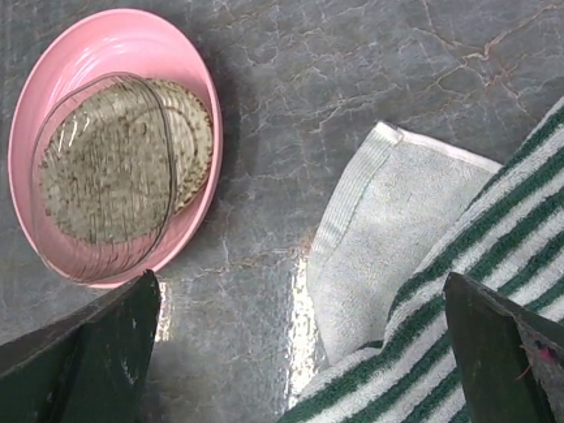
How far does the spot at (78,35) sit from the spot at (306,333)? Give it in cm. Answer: I get 27.7 cm.
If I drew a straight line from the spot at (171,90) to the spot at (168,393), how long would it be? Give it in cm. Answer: About 21.6 cm apart.
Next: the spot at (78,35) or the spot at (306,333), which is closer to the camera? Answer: The spot at (306,333) sits closer.
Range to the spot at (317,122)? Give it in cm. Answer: Estimated at 32.6 cm.
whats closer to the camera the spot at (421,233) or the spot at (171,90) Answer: I'd say the spot at (421,233).
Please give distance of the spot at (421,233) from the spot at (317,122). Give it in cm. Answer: It comes to 9.8 cm.
